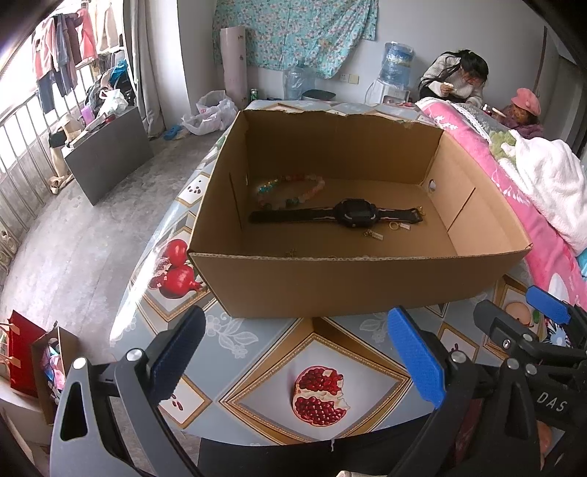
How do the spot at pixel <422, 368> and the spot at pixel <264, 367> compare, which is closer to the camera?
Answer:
the spot at pixel <422, 368>
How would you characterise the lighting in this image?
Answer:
Bright daylight from the left
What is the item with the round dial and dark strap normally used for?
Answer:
It is normally worn on the wrist to tell the time.
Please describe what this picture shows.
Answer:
A black and blue gripper is positioned before an open cardboard box containing a black watch and a beaded bracelet, placed on a patterned surface in a room with people in the background.
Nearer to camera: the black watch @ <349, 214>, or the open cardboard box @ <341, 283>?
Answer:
the open cardboard box
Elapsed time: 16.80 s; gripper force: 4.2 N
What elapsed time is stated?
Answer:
The stated elapsed time is 16.80 s.
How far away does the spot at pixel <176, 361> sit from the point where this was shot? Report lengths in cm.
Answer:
7.1 cm
